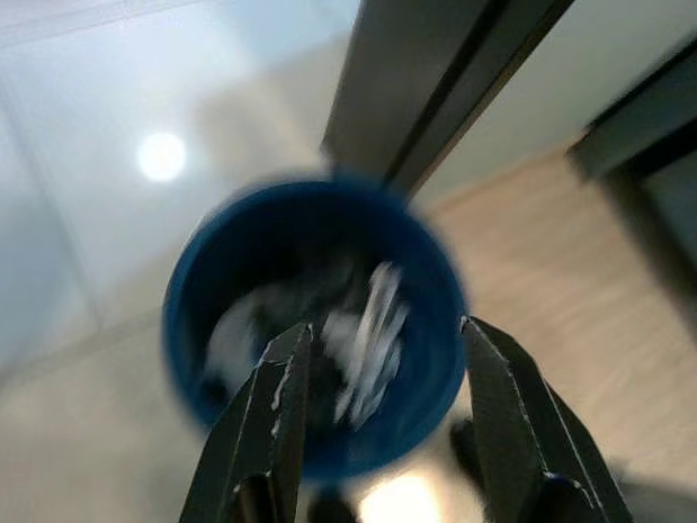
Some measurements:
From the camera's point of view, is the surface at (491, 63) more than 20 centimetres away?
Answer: Yes.
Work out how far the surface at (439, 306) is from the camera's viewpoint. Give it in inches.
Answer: Approximately 18.7 inches.
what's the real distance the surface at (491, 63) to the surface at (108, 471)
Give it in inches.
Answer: Approximately 24.9 inches.
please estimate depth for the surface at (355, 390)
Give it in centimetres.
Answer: Approximately 50.4 centimetres.
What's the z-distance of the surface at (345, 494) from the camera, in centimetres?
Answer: Approximately 60.9 centimetres.
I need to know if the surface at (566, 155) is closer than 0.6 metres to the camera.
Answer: No.
